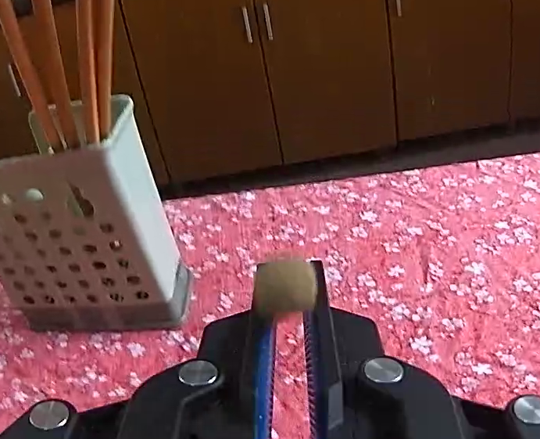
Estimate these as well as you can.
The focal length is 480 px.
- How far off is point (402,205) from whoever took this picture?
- 38.3 centimeters
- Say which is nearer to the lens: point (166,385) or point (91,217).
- point (166,385)
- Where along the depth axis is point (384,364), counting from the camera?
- 8.3 centimeters
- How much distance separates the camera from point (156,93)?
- 141.2 centimeters
